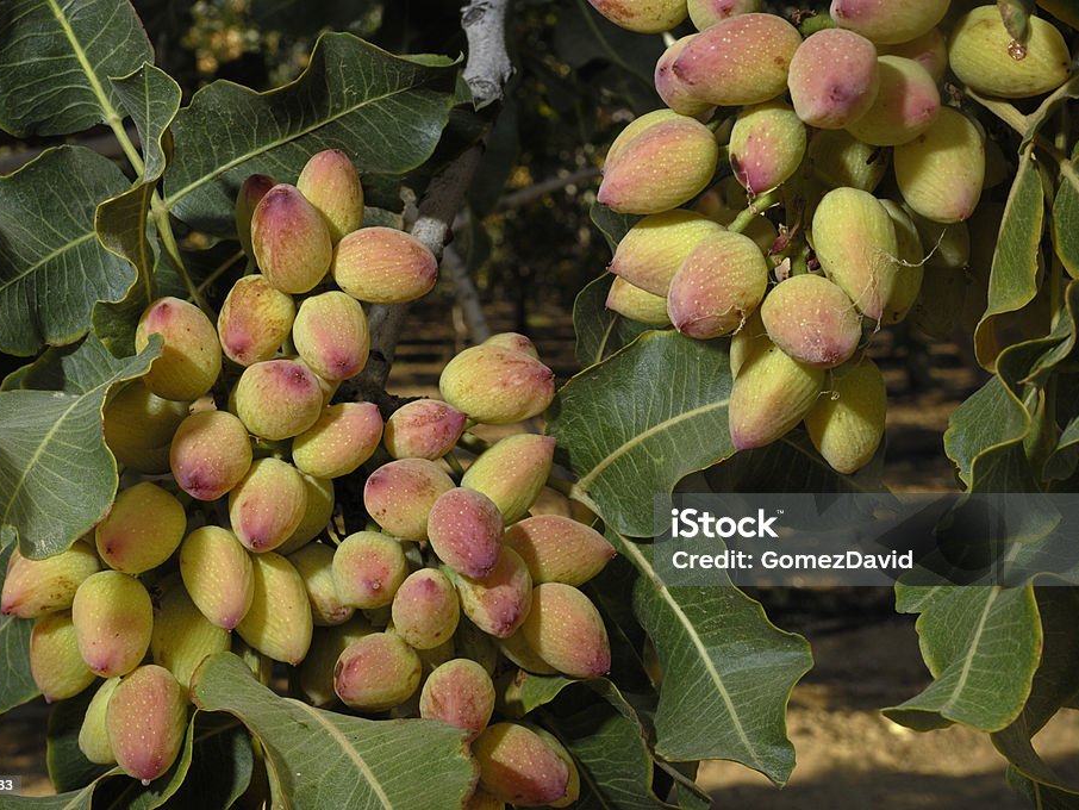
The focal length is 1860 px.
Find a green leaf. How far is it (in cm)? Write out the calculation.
Location: (307, 124)
Opposite edges: (168, 170), (453, 76)
Size in the image = √((453 − 168)² + (170 − 76)²) = 300 px
True size ≈ 6.9 cm
Depth = focal length × true size ÷ size in the image = 1860 × 6.9 ÷ 300 = 42.8 cm
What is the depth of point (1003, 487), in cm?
35.4
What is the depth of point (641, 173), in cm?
37.1
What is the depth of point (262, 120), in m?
0.42
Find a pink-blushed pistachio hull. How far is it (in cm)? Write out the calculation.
Location: (738, 60)
Opposite edges: (680, 79), (800, 39)
Size in the image = √((800 − 680)² + (79 − 39)²) = 126 px
True size ≈ 2.5 cm
Depth = focal length × true size ÷ size in the image = 1860 × 2.5 ÷ 126 = 36.9 cm
